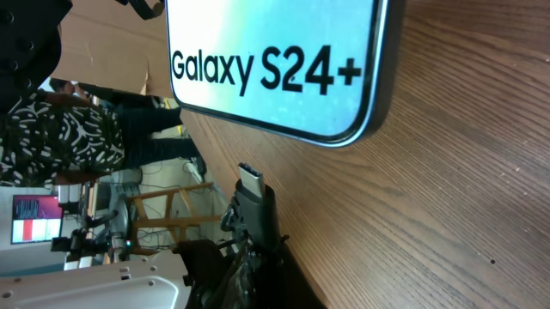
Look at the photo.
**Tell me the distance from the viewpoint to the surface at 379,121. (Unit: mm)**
50 millimetres

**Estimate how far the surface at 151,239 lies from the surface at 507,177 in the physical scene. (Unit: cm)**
259.9 centimetres

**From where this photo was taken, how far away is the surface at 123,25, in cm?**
63.6 centimetres

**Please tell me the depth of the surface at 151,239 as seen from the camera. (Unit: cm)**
239.8 centimetres

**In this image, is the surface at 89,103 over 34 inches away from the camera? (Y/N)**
Y

